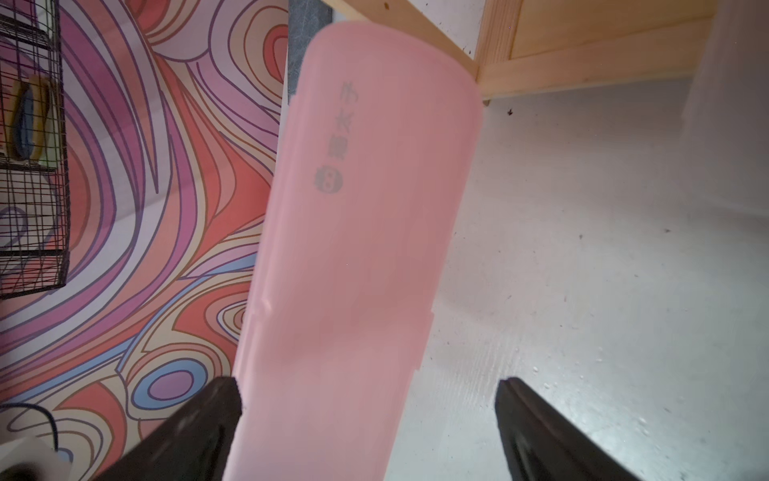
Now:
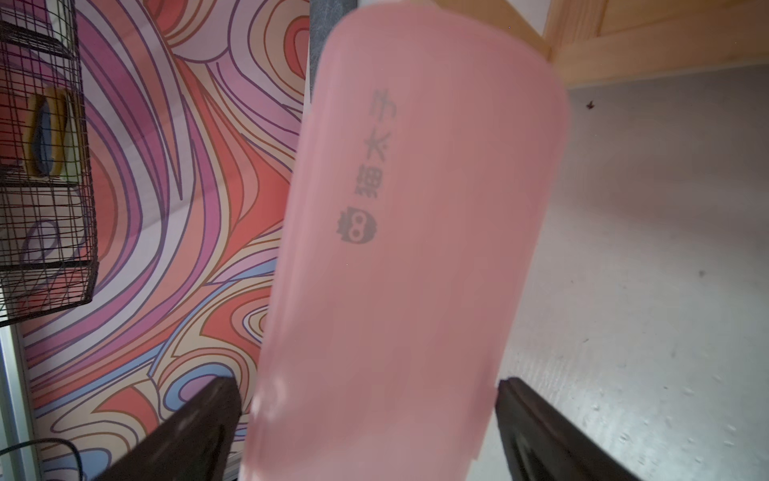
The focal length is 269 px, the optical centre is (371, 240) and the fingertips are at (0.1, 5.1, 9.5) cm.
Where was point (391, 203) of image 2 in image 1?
[354, 164]
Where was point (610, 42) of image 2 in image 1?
[517, 64]
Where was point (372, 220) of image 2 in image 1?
[340, 176]
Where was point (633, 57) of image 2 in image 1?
[531, 76]
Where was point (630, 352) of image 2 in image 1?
[538, 302]
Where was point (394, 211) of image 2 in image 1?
[356, 170]
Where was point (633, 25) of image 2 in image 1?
[532, 52]
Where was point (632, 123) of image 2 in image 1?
[536, 127]
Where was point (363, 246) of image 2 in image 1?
[334, 194]
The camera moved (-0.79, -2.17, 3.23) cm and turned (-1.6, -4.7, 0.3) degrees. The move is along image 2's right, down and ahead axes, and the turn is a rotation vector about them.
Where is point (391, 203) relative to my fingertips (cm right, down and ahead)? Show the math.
In image 1: (354, 164)
Lens distortion: small, but non-square pixels can throw off triangulation
Estimated depth ≈ 7.5 cm
Right of the camera = (x − centre x) × depth / focal length = (391 − 371) × 7.5 / 269 = 0.6 cm
Down from the camera = (y − centre y) × depth / focal length = (203 − 240) × 7.5 / 269 = -1.0 cm
Offset = (right, down, depth) − fingertips = (0.6, -1.0, 7.5) − (0.1, 5.1, 9.5) = (0.5, -6.1, -2.0) cm
Would closing now pinch that exact spot? no
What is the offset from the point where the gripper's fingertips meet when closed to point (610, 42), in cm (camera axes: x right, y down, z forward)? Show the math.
In image 1: (517, 64)
Lens distortion: small
Corrected for the turn = (517, 64) rotated by (1.6, 4.7, -0.3) degrees = (549, 43)
Disparity in x = 549 − 610 = -61 px
Pixels from centre = 549 − 371 = 178 px
Depth = (focal length × move right − pixels from centre × move ahead) / disparity = (269 × (-0.79) − 178 × 3.23) / (-61) = (-212.51 − 574.94) / (-61) = -787.45 / (-61) = 12.9 cm
Right of the camera ≈ 11.5 cm
Down from the camera ≈ -8.8 cm
Offset = (right, down, depth) − fingertips = (11.5, -8.8, 12.9) − (0.1, 5.1, 9.5) = (11.4, -13.9, 3.4) cm
Would closing now pinch that exact spot? no
